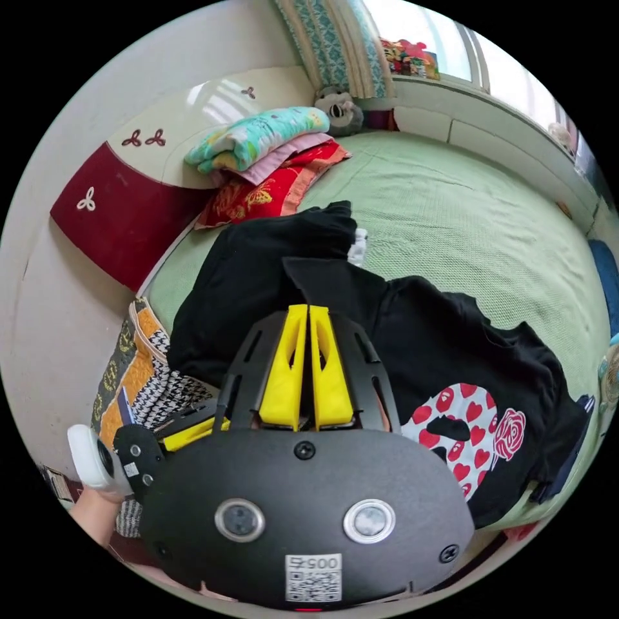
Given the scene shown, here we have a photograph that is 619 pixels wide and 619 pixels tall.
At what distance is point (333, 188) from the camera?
1.724 feet

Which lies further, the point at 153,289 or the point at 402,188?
the point at 153,289

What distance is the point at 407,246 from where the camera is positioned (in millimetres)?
356

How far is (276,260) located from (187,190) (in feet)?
2.066

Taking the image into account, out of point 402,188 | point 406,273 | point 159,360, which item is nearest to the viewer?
point 406,273

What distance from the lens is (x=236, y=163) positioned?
395mm

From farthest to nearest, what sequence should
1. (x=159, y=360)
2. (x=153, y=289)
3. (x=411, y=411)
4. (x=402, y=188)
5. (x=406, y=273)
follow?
(x=153, y=289)
(x=402, y=188)
(x=159, y=360)
(x=406, y=273)
(x=411, y=411)

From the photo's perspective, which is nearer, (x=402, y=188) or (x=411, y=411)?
(x=411, y=411)

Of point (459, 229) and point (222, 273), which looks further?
point (459, 229)

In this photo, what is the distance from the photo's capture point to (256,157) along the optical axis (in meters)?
0.404

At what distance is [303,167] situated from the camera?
0.502 metres

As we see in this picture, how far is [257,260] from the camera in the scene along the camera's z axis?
0.273m

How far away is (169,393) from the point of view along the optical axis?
424mm

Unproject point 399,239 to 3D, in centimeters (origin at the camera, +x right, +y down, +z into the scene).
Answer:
(20.5, -17.4, 36.8)

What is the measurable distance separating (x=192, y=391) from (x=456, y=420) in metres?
0.666

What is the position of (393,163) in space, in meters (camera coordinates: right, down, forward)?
(0.340, -0.620, 0.540)

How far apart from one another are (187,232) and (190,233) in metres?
0.012

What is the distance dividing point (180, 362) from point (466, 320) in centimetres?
47.3

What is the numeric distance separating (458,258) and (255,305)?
1.411 ft

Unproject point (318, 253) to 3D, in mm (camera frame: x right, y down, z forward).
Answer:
(11, -90, 253)

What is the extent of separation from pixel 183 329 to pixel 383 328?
1.072ft

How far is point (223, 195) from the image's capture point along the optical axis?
0.539m

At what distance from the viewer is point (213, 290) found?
26.2 centimetres
